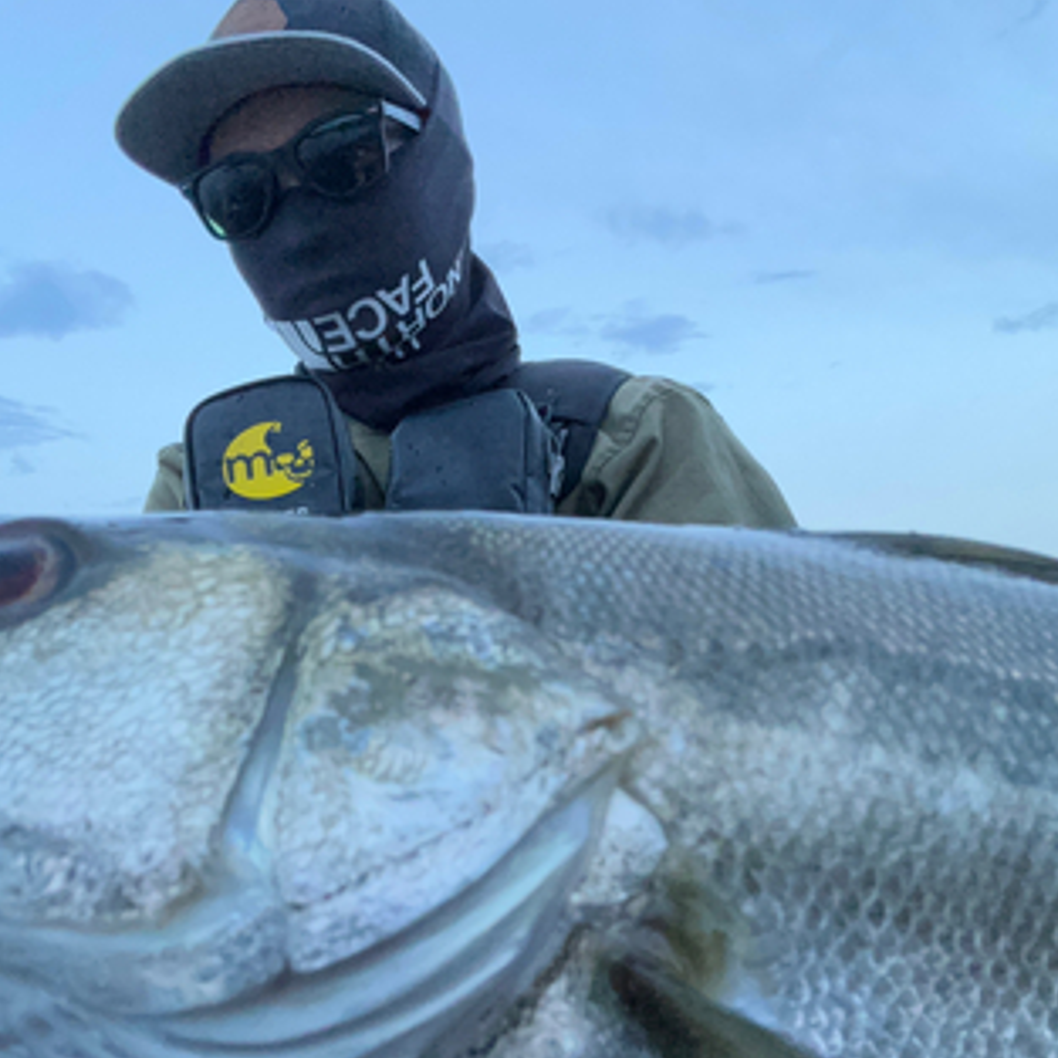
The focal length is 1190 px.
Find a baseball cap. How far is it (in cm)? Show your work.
Pixel: (275, 62)
Endpoints: (119, 123), (403, 21)
Apparent size = sqrt((403 - 119)^2 + (123 - 21)^2) = 302 px
Real size ≈ 17.8 cm
Depth = focal length * real size / apparent size = 1190 * 17.8 / 302 = 70.1 cm
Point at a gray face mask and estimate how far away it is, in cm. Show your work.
Pixel: (387, 282)
Endpoints: (383, 424), (441, 72)
Apparent size = sqrt((441 - 383)^2 + (424 - 72)^2) = 357 px
Real size ≈ 21.3 cm
Depth = focal length * real size / apparent size = 1190 * 21.3 / 357 = 71.0 cm
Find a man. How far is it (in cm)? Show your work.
Pixel: (390, 295)
Endpoints: (187, 59), (613, 518)
Apparent size = sqrt((613 - 187)^2 + (518 - 59)^2) = 626 px
Real size ≈ 37.0 cm
Depth = focal length * real size / apparent size = 1190 * 37.0 / 626 = 70.3 cm
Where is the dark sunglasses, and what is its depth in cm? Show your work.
Pixel: (302, 160)
Endpoints: (197, 211), (420, 116)
Apparent size = sqrt((420 - 197)^2 + (211 - 116)^2) = 242 px
Real size ≈ 14.0 cm
Depth = focal length * real size / apparent size = 1190 * 14.0 / 242 = 68.8 cm
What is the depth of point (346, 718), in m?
0.334
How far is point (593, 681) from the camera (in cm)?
36.1
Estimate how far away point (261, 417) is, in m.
0.689
